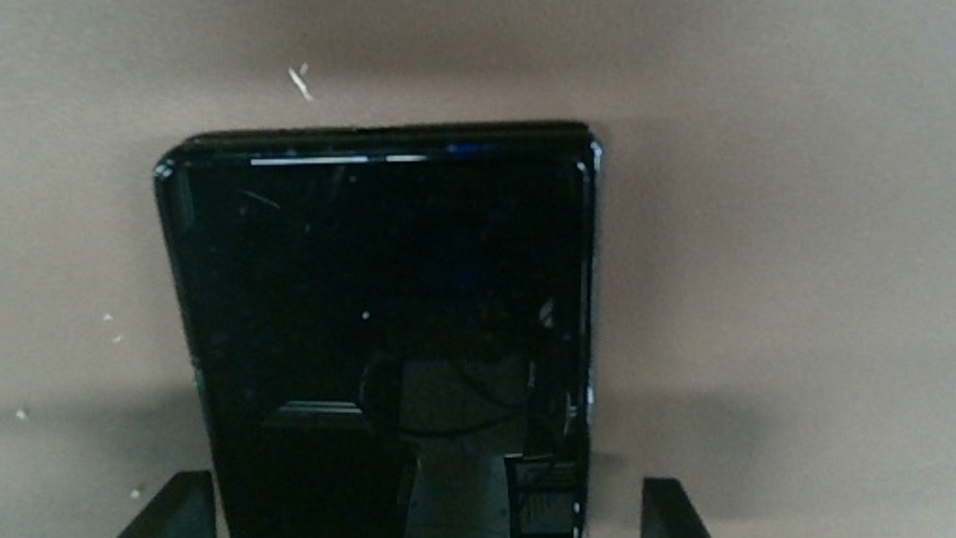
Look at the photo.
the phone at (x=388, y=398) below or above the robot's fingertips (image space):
above
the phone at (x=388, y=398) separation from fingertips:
4.5 cm
